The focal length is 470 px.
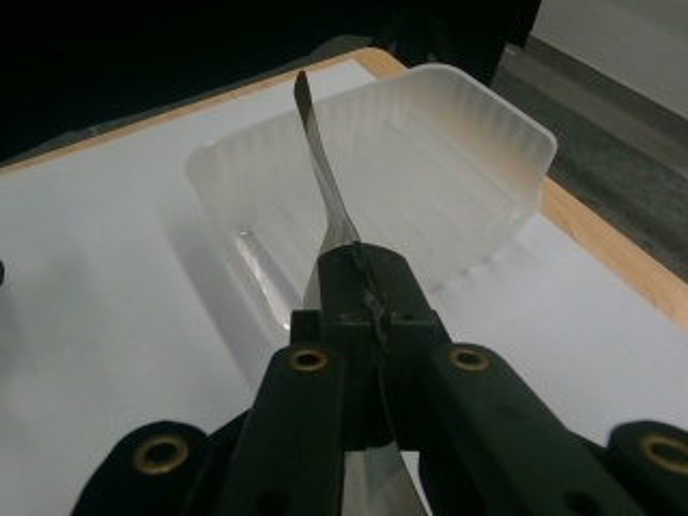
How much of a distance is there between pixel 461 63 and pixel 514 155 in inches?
45.02

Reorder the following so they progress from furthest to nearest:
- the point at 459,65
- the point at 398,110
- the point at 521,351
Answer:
the point at 459,65
the point at 398,110
the point at 521,351

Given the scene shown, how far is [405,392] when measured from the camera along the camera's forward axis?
8.1 centimetres

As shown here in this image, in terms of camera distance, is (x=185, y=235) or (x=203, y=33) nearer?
(x=185, y=235)

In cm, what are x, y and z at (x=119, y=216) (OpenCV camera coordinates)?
(-19.3, -3.6, 38.8)

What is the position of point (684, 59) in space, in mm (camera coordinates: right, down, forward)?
(931, -545, 1329)

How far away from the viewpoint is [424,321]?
8.4cm

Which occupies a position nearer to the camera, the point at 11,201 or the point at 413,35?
the point at 11,201

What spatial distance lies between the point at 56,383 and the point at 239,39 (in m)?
1.260

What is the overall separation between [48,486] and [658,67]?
67.12 inches

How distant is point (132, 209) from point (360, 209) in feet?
0.667

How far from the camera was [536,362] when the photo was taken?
323 mm

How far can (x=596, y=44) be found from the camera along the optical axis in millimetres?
1499

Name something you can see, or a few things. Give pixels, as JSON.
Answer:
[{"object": "pouch", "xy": [325, 179]}, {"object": "clear tray", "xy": [379, 183]}]

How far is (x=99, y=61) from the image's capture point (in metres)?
1.154

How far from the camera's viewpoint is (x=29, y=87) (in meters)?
1.103

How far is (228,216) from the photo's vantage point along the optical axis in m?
0.349

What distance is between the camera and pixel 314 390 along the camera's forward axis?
0.067m
